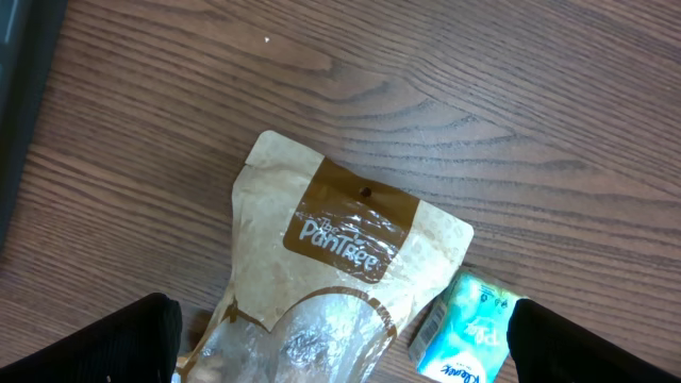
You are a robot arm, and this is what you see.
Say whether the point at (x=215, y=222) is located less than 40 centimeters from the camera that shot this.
Yes.
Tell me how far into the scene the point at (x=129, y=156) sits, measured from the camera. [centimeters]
23.1 centimeters.
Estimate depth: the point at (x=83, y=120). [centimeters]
22.7 centimeters.
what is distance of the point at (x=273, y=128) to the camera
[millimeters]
230 millimeters.
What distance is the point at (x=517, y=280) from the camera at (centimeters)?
24.6 centimeters.
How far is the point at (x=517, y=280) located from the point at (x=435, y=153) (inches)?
4.3 inches.
